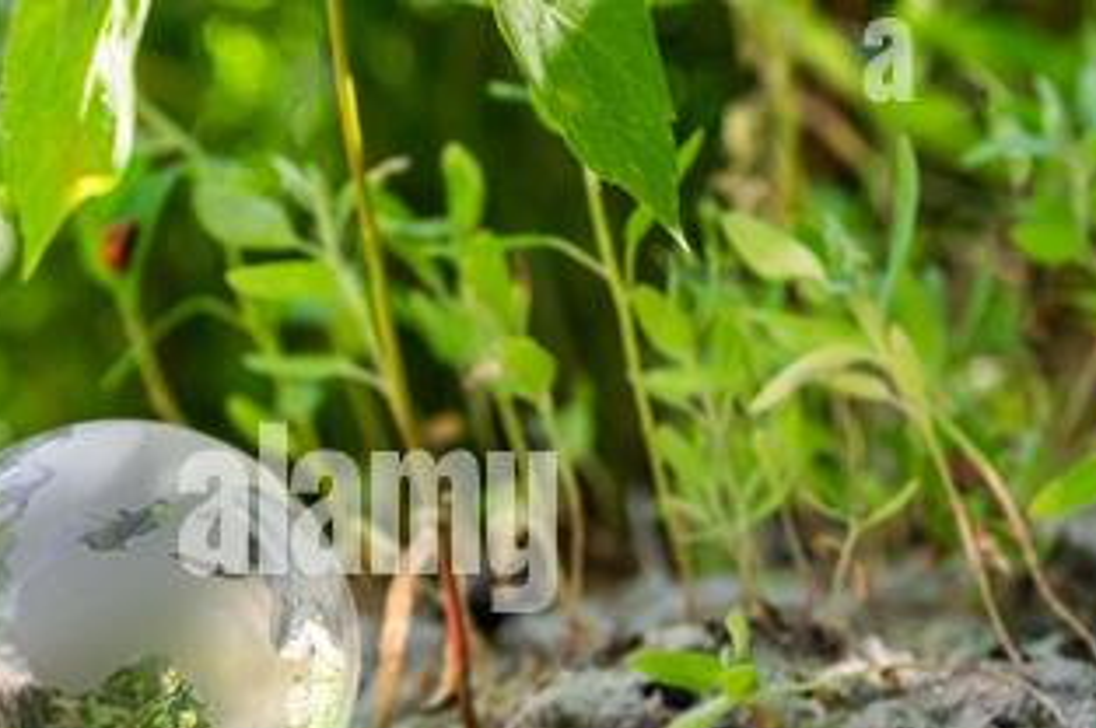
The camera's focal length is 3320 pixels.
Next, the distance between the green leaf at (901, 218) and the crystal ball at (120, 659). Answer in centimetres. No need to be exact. 14
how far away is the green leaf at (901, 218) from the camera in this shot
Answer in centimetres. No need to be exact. 48
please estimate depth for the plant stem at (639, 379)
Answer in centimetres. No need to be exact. 50
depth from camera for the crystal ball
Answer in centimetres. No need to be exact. 42
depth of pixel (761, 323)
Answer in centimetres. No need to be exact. 50
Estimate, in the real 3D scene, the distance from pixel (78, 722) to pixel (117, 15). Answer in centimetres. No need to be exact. 9
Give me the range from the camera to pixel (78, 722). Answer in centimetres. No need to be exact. 42
